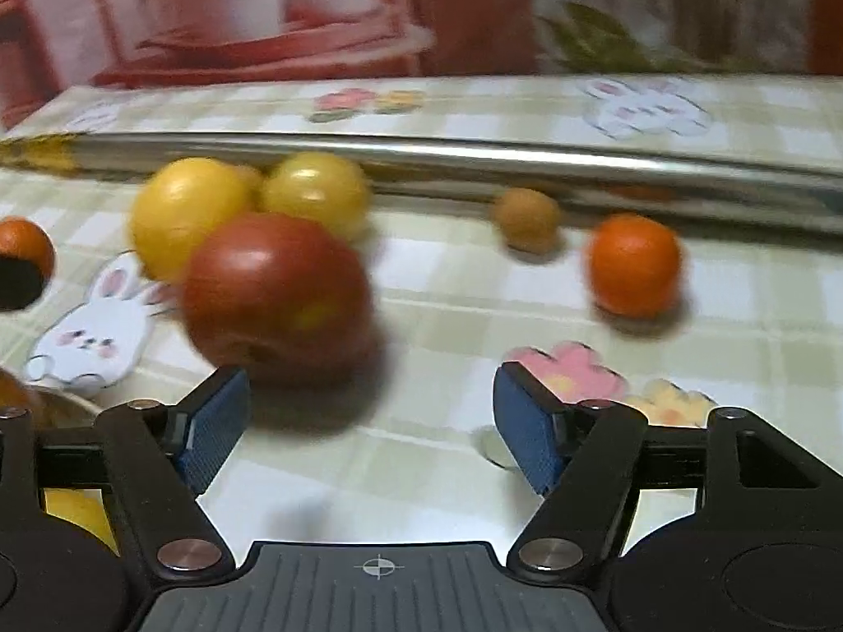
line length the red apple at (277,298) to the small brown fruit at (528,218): 4.8 inches
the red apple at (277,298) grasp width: 2.9 inches
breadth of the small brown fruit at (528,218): 1.3 inches
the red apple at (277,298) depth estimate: 8.2 inches
